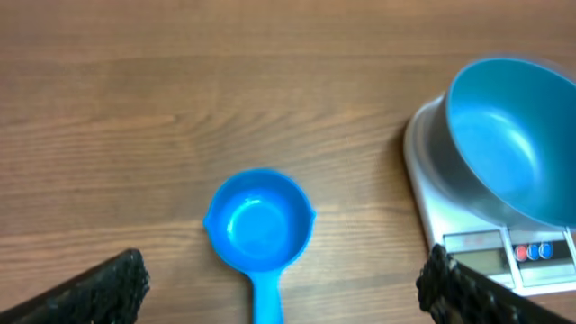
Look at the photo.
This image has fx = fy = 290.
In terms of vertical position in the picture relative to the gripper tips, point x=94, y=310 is further down.
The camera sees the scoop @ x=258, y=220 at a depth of 28.2 cm.
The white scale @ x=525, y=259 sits 28.8 cm from the camera.
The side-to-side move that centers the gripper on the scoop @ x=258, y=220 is 2.9 cm to the left.
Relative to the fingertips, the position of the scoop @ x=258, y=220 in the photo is higher.
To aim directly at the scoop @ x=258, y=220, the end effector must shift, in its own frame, down.
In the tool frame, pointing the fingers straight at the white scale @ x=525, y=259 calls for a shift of 23.6 cm to the right and 14.2 cm down.
